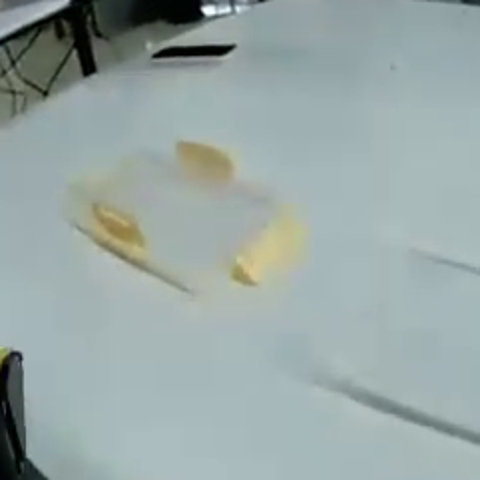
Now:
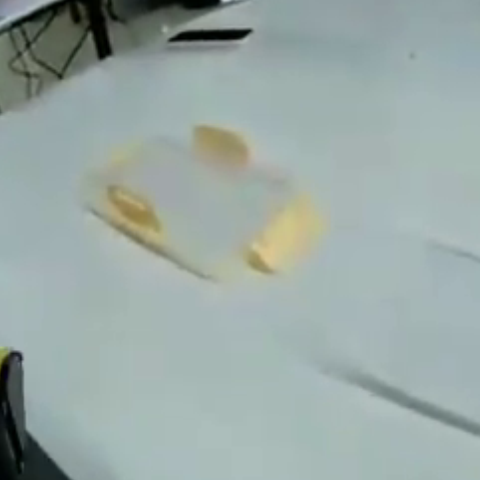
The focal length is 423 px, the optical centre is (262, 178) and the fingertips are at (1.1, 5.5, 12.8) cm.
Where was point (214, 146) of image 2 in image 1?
[197, 161]
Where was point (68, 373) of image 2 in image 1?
[59, 388]
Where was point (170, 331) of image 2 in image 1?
[157, 345]
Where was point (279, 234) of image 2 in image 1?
[264, 248]
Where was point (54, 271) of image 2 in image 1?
[42, 288]
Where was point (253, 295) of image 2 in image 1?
[239, 308]
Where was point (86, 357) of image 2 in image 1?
[77, 372]
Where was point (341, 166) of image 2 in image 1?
[324, 178]
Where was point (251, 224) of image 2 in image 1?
[235, 238]
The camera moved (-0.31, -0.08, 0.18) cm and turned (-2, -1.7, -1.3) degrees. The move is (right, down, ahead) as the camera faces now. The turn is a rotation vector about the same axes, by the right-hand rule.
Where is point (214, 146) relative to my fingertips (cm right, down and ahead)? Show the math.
Same point in image 1: (197, 161)
Lens distortion: small
With the camera's turn undone = (197, 161) rotated by (2, 1.7, 1.3) degrees = (210, 145)
Shift in x = 210 − 214 = -4 px, too small to triangulate
Depth by eye ≈ 35.1 cm
Right of the camera = (x − centre x) × depth ÷ focal length = (214 − 262) × 35.1 ÷ 423 = -4.0 cm
Down from the camera = (y − centre y) × depth ÷ focal length = (146 − 178) × 35.1 ÷ 423 = -2.7 cm
From the fingertips = (right, down, depth) − fingertips = (-4.0, -2.7, 35.1) − (1.1, 5.5, 12.8) = (-5.1, -8.2, 22.3) cm
Between the fingers? no
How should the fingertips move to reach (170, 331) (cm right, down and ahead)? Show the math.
Same point in image 1: (157, 345)
Lens distortion: too large to triangulate
Depth by eye ≈ 22.6 cm
Right of the camera ≈ -5.3 cm
Down from the camera ≈ 8.8 cm
From the fingertips = (right, down, depth) − fingertips = (-5.3, 8.8, 22.6) − (1.1, 5.5, 12.8) = (-6.4, 3.3, 9.8) cm
Between the fingers? no
